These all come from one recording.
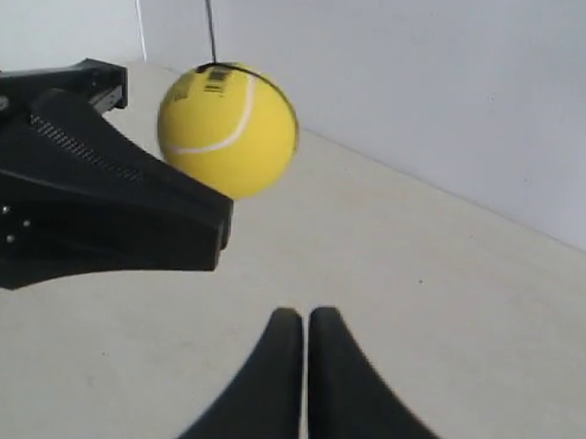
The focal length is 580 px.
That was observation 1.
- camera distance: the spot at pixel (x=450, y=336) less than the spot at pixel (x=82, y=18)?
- yes
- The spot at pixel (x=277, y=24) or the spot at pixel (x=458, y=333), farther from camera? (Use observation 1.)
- the spot at pixel (x=277, y=24)
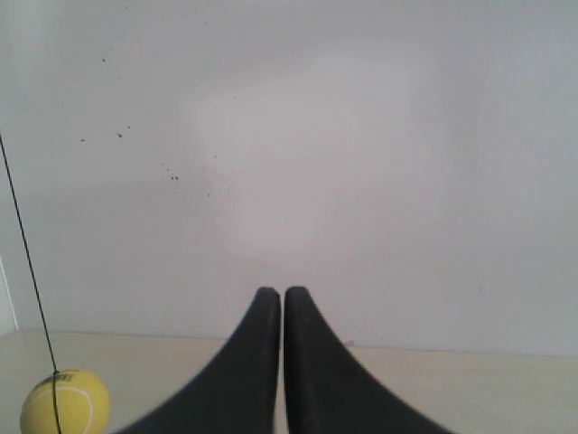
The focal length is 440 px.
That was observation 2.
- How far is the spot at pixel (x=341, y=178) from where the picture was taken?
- Its depth is about 676 millimeters.
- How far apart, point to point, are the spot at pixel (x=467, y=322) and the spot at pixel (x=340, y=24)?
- They're about 469 millimeters apart.
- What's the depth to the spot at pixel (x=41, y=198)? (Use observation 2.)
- Somewhere near 887 millimeters.
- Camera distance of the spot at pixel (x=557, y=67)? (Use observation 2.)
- 552 millimeters, roughly.
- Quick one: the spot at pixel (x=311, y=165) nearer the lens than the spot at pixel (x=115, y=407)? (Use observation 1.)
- no
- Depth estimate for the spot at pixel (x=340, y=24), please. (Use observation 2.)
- The spot at pixel (x=340, y=24) sits about 623 millimeters away.
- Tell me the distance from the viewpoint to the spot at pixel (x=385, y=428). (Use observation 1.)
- Roughly 75 millimeters.
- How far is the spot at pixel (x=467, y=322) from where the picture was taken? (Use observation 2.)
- Its depth is about 666 millimeters.
